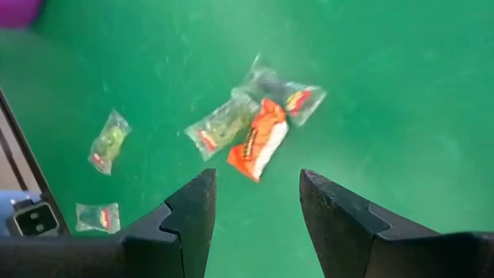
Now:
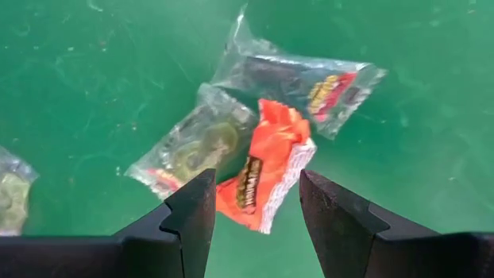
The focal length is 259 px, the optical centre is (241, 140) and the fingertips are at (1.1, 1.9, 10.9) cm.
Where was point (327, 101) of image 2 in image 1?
[297, 104]
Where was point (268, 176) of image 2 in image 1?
[260, 139]
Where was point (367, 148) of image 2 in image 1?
[320, 132]
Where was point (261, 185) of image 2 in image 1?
[255, 144]
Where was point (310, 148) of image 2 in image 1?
[285, 127]
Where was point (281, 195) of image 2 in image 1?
[268, 155]
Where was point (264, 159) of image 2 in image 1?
[259, 130]
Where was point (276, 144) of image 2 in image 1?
[267, 123]
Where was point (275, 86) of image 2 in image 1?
[272, 93]
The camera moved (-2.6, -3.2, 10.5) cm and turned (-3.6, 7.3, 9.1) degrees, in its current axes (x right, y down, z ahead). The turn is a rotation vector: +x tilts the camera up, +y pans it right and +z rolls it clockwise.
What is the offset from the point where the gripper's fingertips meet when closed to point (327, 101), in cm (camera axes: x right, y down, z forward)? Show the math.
Same point in image 1: (297, 104)
Lens distortion: small
Without the rotation = (297, 104) rotated by (3.6, -7.3, -9.1) degrees = (256, 82)
Parallax in x = 256 - 327 = -71 px
Pixels from centre = 256 - 241 = 15 px
Depth = (focal length × move right - pixels from centre × move ahead) / parallax = (259 × (-2.6) - 15 × 10.5) / (-71) = (-673.4 - 157.5) / (-71) = -830.9 / (-71) = 11.7 cm
Right of the camera = (x - centre x) × depth / focal length = (327 - 241) × 11.7 / 259 = 3.9 cm
Down from the camera = (y - centre y) × depth / focal length = (101 - 140) × 11.7 / 259 = -1.8 cm
From the fingertips = (right, down, depth) - fingertips = (3.9, -1.8, 11.7) - (1.1, 1.9, 10.9) = (2.8, -3.7, 0.8) cm
Between the fingers? no
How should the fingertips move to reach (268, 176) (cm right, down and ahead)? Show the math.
Same point in image 1: (260, 139)
Lens distortion: small
Without the rotation = (260, 139) rotated by (3.6, -7.3, -9.1) degrees = (225, 122)
Parallax in y = 122 - 176 = -54 px
Pixels from centre = 122 - 140 = -18 px
Depth = (focal length × move down - pixels from centre × move ahead) / parallax = (259 × (-3.2) - (-18) × 10.5) / (-54) = (-828.8 - (-189)) / (-54) = -639.8 / (-54) = 11.8 cm
Right of the camera = (x - centre x) × depth / focal length = (268 - 241) × 11.8 / 259 = 1.2 cm
Down from the camera = (y - centre y) × depth / focal length = (176 - 140) × 11.8 / 259 = 1.6 cm
From the fingertips = (right, down, depth) - fingertips = (1.2, 1.6, 11.8) - (1.1, 1.9, 10.9) = (0.1, -0.3, 0.9) cm
Between the fingers? maybe
